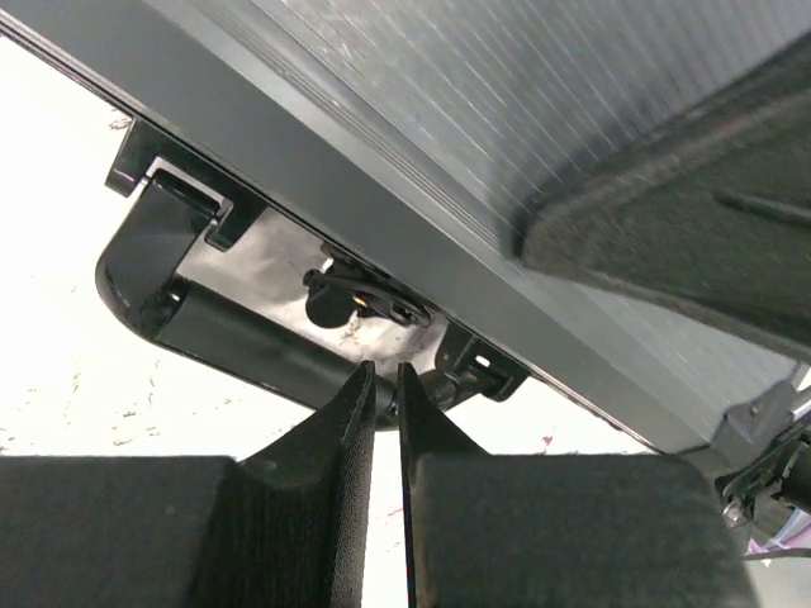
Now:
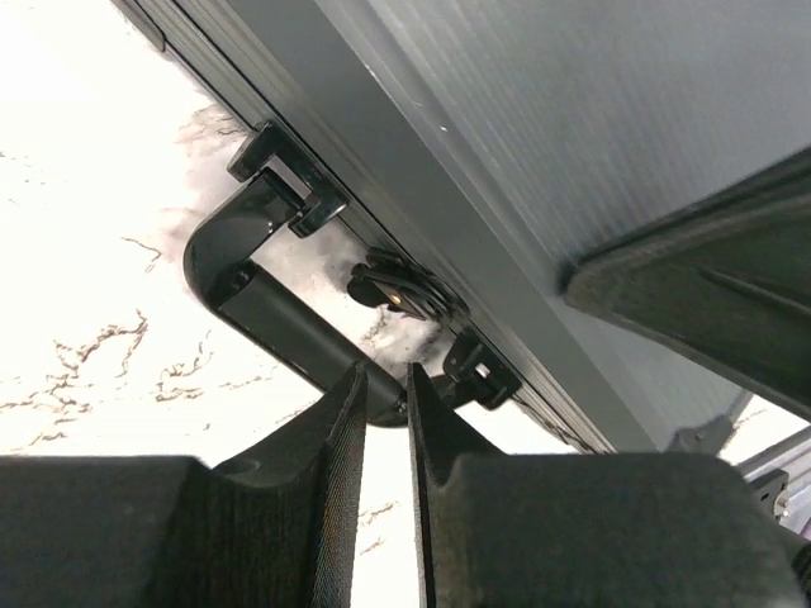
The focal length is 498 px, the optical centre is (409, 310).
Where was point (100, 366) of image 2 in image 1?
[38, 424]
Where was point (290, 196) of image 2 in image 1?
[199, 201]
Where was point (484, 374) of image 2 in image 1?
[486, 365]
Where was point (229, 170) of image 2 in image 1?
[108, 183]
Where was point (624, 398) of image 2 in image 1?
[653, 388]
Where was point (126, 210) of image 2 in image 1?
[21, 242]
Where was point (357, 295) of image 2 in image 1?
[321, 296]
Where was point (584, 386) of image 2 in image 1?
[601, 384]
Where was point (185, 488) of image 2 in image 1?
on the gripper
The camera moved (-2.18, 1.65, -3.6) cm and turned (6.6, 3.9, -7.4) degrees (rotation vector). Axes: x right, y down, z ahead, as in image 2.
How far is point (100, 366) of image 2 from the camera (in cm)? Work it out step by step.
Match in image 1: (38, 424)
Lens distortion: small
Corrected for the turn = (38, 424) rotated by (-6.6, -3.9, 7.4) degrees = (-47, 438)
Parallax in x = -47 - 100 = -147 px
Pixels from centre = -47 - 409 = -456 px
Depth = (focal length · move right - pixels from centre · move ahead) / parallax = (498 · (-2.18) - (-456) · (-3.6)) / (-147) = (-1085.64 - 1641.6) / (-147) = -2727.24 / (-147) = 18.6 cm
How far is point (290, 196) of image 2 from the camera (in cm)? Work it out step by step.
Match in image 1: (199, 201)
Lens distortion: small
Corrected for the turn = (199, 201) rotated by (-6.6, -3.9, 7.4) degrees = (175, 229)
Parallax in x = 175 - 290 = -115 px
Pixels from centre = 175 - 409 = -234 px
Depth = (focal length · move right - pixels from centre · move ahead) / parallax = (498 · (-2.18) - (-234) · (-3.6)) / (-115) = (-1085.64 - 842.4) / (-115) = -1928.04 / (-115) = 16.8 cm
